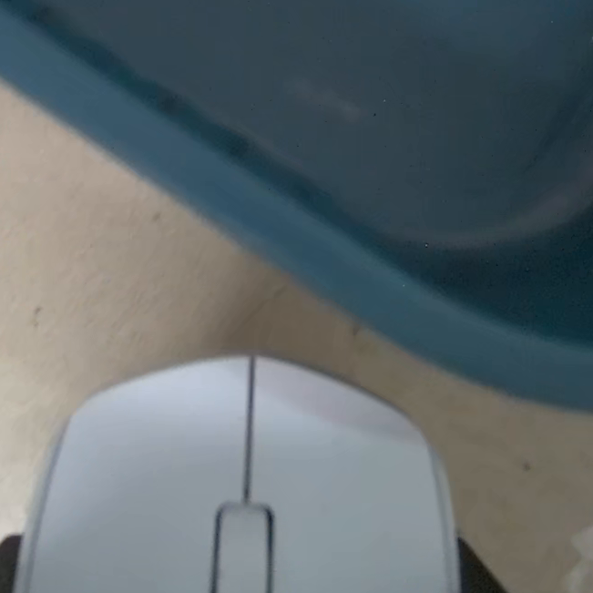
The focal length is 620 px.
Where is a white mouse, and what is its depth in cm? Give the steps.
Pixel: (241, 444)
Endpoints: (19, 567), (462, 567)
Apparent size = 462 - 19 = 443 px
Physical size ≈ 5.6 cm
Depth = focal length × physical size / apparent size = 620 × 5.6 / 443 = 7.8 cm
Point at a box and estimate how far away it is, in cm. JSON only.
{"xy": [317, 244], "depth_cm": 5.9}
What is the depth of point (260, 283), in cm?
12.3
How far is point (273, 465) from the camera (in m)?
0.079
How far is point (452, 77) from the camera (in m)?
0.123
